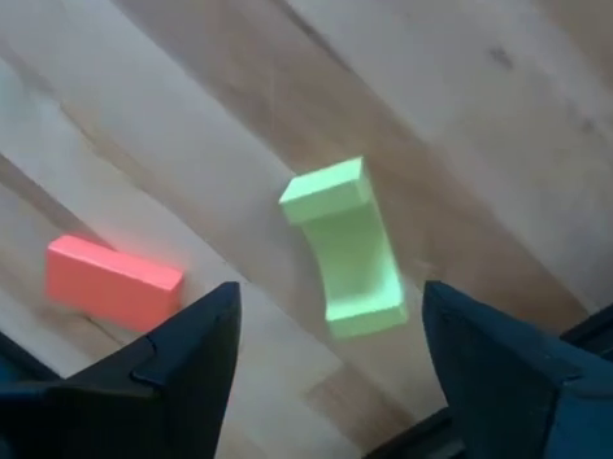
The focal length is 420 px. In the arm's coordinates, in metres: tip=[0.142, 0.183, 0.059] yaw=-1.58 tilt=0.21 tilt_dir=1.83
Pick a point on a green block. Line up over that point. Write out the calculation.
Green block: pixel (344, 245)
Spot straight below the gripper: (353, 224)
Offset right in the image ~ -0.003 m
Offset up in the image ~ -0.010 m
Image right, in the arm's axes = (cos(yaw), sin(yaw)) = (cos(-1.58), sin(-1.58)) = (-0.009, -1.000)
Image up, in the arm's axes = (-sin(yaw), cos(yaw)) = (1.000, -0.009)
Move = offset right * image right + offset up * image up = -0.003 * (-0.009, -1.000) + (-0.010) * (1.000, -0.009) = (-0.010, 0.003) m
Goal = tip + move = (0.142, 0.183) + (-0.010, 0.003) = (0.132, 0.186) m
Distance to move = sqrt((-0.010)**2 + 0.003**2) = 0.010 m
Lined up already (within 0.02 m)? 0.010 < 0.02, so yes
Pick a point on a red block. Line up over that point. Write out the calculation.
Red block: pixel (112, 280)
Spot straight below the gripper: (353, 224)
Offset right in the image ~ -0.107 m
Offset up in the image ~ -0.039 m
Image right, in the arm's axes = (cos(yaw), sin(yaw)) = (cos(-1.58), sin(-1.58)) = (-0.009, -1.000)
Image up, in the arm's axes = (-sin(yaw), cos(yaw)) = (1.000, -0.009)
Move = offset right * image right + offset up * image up = -0.107 * (-0.009, -1.000) + (-0.039) * (1.000, -0.009) = (-0.038, 0.107) m
Goal = tip + move = (0.142, 0.183) + (-0.038, 0.107) = (0.104, 0.290) m
Distance to move = sqrt((-0.038)**2 + 0.107**2) = 0.114 m
Lined up already (within 0.02 m)? 0.114 >= 0.02, so no
